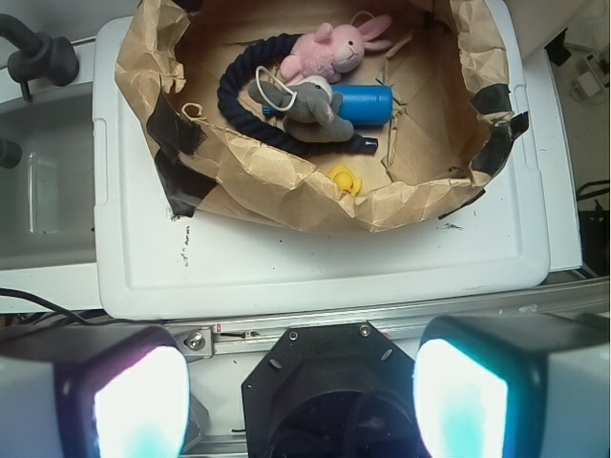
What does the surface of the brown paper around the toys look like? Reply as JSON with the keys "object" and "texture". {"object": "brown paper", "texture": "crumpled and creased"}
Find the depth of the surface at (392, 323). Answer in centimeters. 29
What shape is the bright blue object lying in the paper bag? Roughly a cylinder
How much distance separates the camera from the surface at (389, 311)? Answer in centimeters. 29
Need depth of the surface at (205, 218) from the camera. Answer in centimeters. 29
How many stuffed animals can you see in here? Two stuffed animals
So how far away from us is the pink bunny at (325, 53) in this picture? Answer in centimeters. 27
